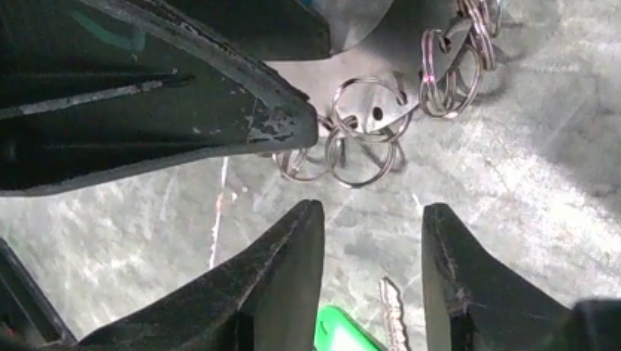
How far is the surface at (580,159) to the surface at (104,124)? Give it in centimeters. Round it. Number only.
12
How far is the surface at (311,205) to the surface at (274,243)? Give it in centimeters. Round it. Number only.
3
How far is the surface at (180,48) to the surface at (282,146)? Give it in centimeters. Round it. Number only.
4
